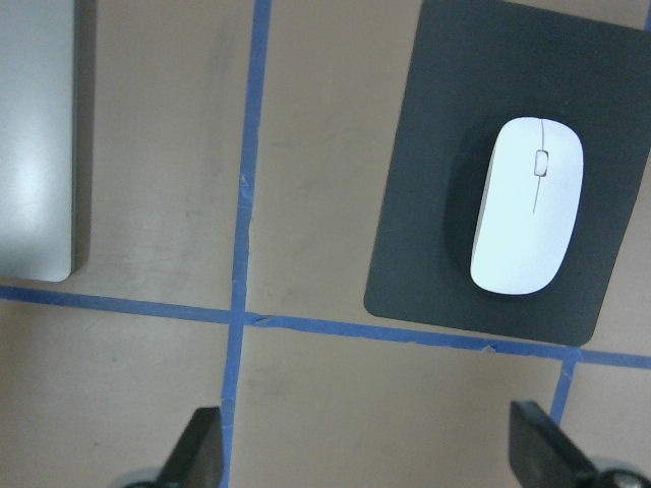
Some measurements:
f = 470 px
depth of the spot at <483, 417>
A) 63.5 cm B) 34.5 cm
B)
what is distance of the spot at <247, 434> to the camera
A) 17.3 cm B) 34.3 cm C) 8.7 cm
B)
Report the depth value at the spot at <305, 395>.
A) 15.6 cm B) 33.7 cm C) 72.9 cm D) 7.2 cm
B)
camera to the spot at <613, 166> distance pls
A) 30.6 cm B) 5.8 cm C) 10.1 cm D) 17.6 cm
A)
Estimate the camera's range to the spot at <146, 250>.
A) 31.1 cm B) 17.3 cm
A)
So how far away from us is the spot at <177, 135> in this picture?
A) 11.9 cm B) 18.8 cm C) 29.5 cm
C)
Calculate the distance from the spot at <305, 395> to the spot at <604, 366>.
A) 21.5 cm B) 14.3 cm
A)
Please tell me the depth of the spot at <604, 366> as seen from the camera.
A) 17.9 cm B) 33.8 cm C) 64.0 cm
B)
